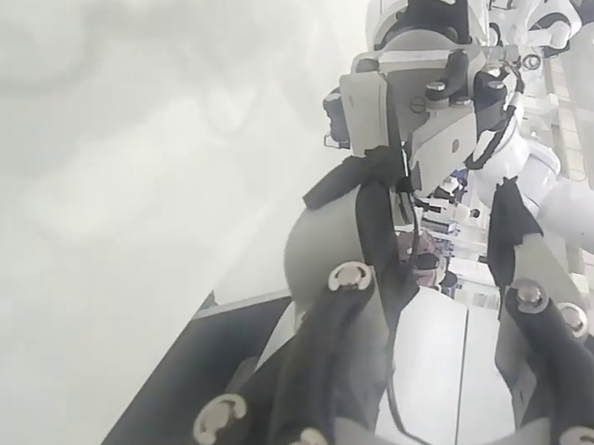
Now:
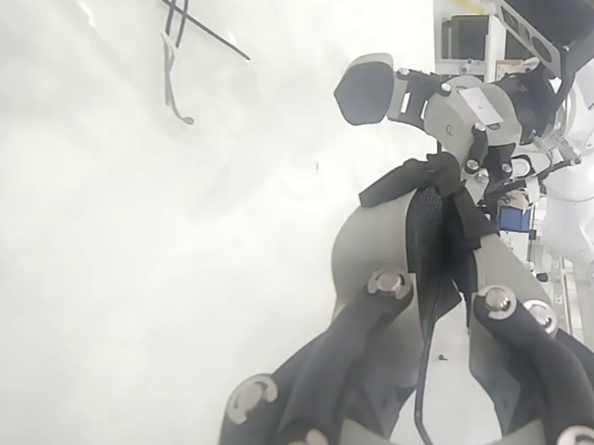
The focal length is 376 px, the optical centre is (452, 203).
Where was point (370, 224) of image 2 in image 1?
moved
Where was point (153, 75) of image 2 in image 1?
out of view
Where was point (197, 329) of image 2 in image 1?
out of view
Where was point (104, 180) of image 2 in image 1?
out of view
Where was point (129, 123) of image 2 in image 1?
out of view
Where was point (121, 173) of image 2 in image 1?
out of view
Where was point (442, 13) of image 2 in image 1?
out of view
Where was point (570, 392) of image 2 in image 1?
on the gripper
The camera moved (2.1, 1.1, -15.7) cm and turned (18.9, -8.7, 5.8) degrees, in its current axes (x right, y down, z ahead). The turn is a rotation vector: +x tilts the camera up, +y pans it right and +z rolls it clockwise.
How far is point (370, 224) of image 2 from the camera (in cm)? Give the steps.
In image 1: it moved, so can't triangulate
Depth by eye ≈ 11.3 cm
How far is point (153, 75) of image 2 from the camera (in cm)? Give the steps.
In image 1: out of view, so can't triangulate
Depth by eye ≈ 22.9 cm
